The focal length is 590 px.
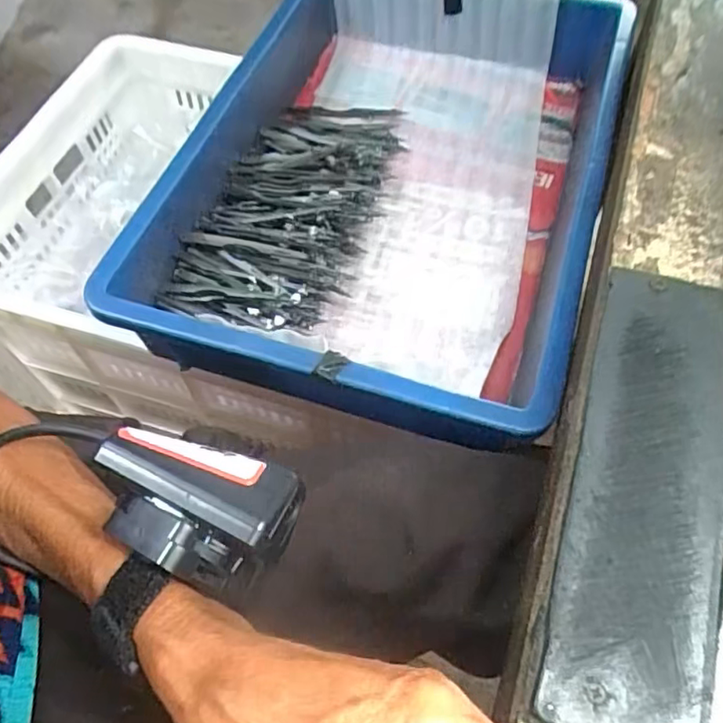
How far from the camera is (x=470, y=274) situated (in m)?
0.454

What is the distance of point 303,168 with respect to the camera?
467 mm

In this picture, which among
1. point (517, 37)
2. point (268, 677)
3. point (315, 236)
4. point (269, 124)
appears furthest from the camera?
point (517, 37)

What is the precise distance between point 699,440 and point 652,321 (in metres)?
0.061

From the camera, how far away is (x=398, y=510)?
0.314 m

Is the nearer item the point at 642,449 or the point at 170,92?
the point at 642,449

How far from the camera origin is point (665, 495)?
9.52 inches

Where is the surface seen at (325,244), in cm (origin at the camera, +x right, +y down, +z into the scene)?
(-2.6, -8.3, 42.6)

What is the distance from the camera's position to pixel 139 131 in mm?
627

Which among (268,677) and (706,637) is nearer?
(268,677)

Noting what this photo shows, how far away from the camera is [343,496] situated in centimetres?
31.2

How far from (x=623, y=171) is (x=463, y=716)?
1.061 ft

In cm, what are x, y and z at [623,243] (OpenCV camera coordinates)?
(14.1, -6.3, 32.8)

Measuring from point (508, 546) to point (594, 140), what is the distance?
0.307 m

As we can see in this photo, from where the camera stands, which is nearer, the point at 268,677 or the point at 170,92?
the point at 268,677

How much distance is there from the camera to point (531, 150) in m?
0.519

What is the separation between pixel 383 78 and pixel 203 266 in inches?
10.32

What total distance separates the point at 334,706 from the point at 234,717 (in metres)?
0.027

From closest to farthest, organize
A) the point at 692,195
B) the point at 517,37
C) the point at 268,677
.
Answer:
the point at 268,677, the point at 692,195, the point at 517,37

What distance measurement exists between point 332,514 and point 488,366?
0.165 metres

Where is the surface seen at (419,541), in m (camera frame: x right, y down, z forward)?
(0.031, 0.095, 0.308)

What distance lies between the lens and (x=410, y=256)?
46.4cm

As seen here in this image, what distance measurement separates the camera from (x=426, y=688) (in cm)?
15.4
